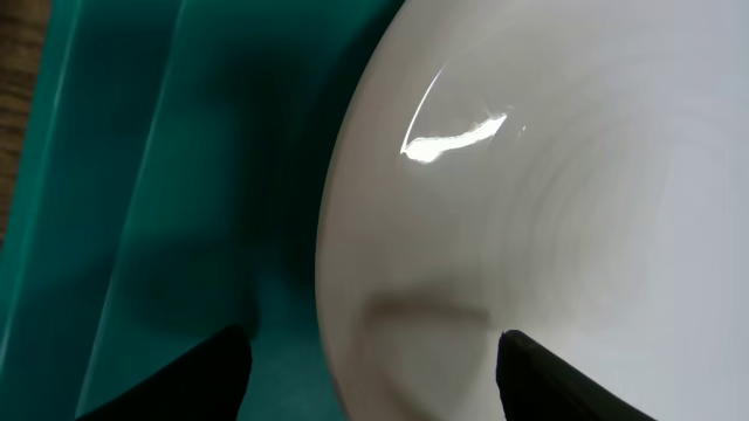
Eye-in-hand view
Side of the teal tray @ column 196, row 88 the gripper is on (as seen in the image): right
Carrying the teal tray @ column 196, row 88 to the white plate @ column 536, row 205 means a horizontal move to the right in the frame.
